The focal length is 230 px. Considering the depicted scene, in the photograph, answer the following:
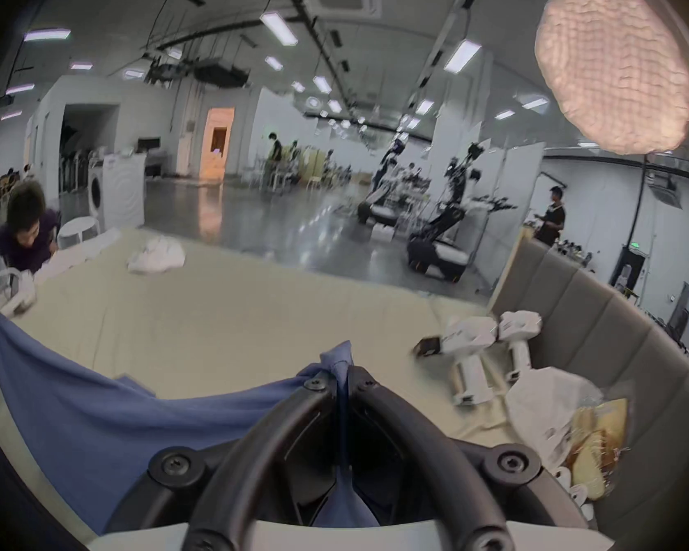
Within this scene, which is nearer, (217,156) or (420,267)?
(420,267)

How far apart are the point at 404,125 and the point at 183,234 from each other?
21.322 ft

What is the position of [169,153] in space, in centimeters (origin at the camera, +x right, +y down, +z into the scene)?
(-530.4, -363.1, 509.7)

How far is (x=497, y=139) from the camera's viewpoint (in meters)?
5.15

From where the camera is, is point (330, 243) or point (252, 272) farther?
point (330, 243)

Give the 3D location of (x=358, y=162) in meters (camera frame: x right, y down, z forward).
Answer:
(0.412, -3.276, 6.290)

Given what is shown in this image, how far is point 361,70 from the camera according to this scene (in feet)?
17.25

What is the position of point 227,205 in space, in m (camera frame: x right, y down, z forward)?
(-2.044, -1.206, 3.643)

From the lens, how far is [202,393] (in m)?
0.36

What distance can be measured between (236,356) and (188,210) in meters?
3.66

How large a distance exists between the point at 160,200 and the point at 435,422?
16.659 feet

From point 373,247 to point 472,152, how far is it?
5.525 feet

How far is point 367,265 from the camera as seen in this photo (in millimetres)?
2427

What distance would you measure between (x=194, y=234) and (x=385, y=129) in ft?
19.40

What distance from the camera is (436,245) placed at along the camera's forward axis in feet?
7.69

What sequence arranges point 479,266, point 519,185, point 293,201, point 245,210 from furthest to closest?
point 293,201 → point 245,210 → point 479,266 → point 519,185

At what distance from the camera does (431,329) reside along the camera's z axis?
71.4 cm

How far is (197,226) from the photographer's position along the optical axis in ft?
8.40

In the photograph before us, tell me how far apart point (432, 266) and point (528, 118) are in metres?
6.82

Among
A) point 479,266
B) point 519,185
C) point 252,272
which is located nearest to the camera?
point 252,272

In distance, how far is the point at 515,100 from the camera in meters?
4.07

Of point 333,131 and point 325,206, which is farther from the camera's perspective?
point 333,131

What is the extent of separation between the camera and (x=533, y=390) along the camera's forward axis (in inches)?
15.55
